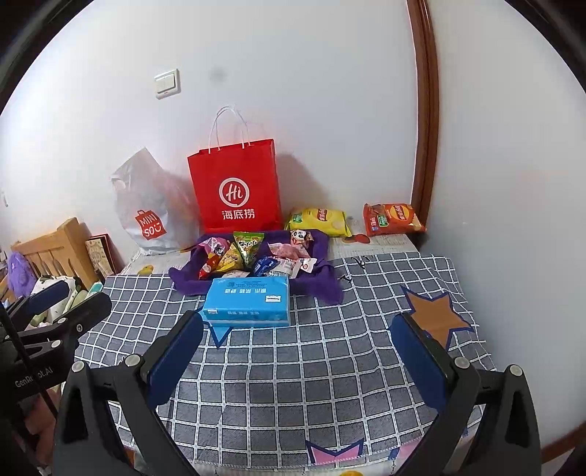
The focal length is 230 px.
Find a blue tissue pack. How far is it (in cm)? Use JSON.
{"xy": [234, 301], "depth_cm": 38.4}
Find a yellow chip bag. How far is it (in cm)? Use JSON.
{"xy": [330, 222], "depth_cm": 64.8}
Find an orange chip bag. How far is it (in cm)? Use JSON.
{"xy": [387, 219], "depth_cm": 64.8}
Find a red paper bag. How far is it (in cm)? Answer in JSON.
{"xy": [234, 179], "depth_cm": 54.7}
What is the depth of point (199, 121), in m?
0.557
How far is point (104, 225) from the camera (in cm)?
71.9
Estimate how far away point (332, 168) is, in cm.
66.3
